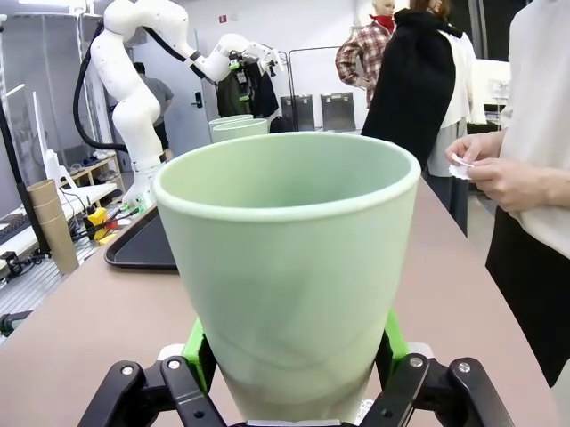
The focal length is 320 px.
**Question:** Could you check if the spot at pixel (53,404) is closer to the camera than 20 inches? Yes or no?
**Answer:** Yes

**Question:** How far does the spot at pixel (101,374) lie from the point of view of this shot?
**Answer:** 9.9 inches

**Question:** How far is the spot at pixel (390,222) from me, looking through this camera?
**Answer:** 2.8 inches

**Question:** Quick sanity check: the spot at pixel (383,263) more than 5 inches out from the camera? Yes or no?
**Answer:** No

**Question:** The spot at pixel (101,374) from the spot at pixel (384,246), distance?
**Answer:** 11.9 inches

